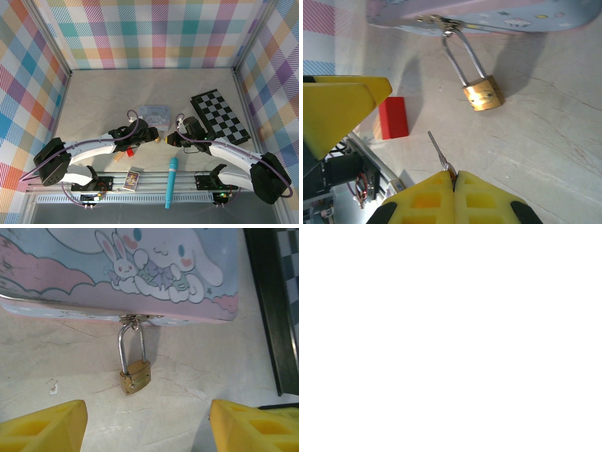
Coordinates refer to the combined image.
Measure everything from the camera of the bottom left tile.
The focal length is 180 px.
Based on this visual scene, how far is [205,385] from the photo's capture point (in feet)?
0.80

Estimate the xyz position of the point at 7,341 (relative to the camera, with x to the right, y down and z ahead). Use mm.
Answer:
(-100, 0, 130)

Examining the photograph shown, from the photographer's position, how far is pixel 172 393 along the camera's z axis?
0.21m

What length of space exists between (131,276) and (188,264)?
4.8cm

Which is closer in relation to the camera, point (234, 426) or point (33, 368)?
point (234, 426)

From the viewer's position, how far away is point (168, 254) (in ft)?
0.39

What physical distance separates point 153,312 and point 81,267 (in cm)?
4.6

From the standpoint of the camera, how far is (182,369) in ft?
0.73

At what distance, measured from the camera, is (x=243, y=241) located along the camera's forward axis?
31.1cm

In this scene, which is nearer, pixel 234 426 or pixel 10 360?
pixel 234 426

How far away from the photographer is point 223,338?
27.0 centimetres

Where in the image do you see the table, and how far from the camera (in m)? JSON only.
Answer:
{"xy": [210, 382], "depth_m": 0.251}

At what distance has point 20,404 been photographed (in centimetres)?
13.3

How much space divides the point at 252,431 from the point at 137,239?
108mm

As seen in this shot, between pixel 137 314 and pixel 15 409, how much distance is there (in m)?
0.11

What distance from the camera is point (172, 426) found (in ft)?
0.69

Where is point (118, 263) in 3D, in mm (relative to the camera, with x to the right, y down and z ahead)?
(-15, -42, 99)
